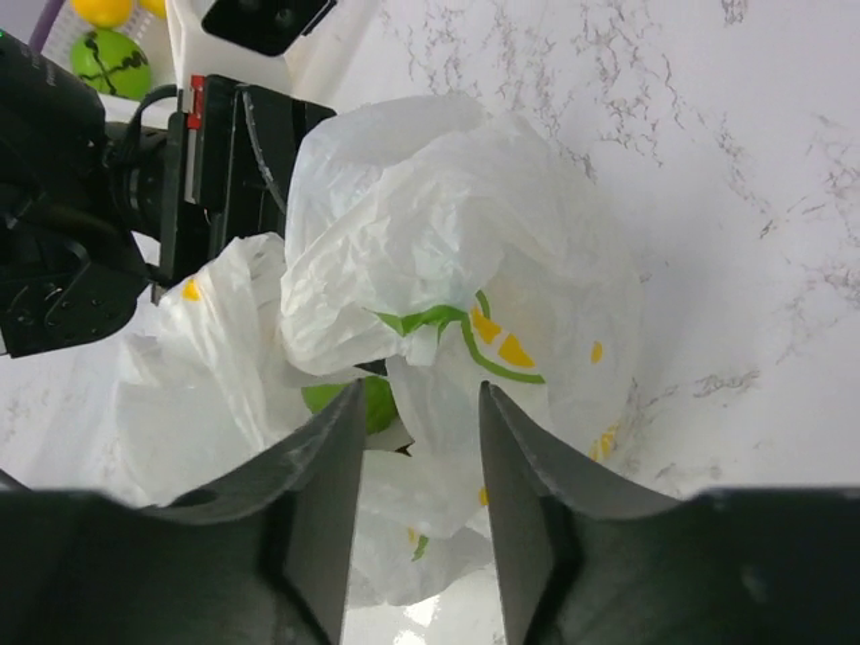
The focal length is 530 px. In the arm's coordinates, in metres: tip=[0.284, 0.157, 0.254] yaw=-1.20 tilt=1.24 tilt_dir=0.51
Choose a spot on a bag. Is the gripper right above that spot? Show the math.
Bag: pixel (454, 254)
Spot straight below the gripper: (562, 461)
Offset right in the picture: about 0.011 m (as if seen from straight overhead; perspective puts the point's pixel left of the landing spot)
Offset up in the picture: about 0.043 m
Picture right, in the arm's axes = (cos(yaw), sin(yaw)) = (cos(-1.20), sin(-1.20)) = (0.362, -0.932)
Picture up, in the arm's axes = (-sin(yaw), cos(yaw)) = (0.932, 0.362)
Move = offset right * picture right + offset up * picture up = 0.011 * (0.362, -0.932) + 0.043 * (0.932, 0.362) = (0.044, 0.005) m
New position = tip + move = (0.284, 0.157) + (0.044, 0.005) = (0.328, 0.162) m
Length of the move = sqrt(0.044^2 + 0.005^2) = 0.044 m
Lined up (within 0.02 m)? 0.044 >= 0.02, so no
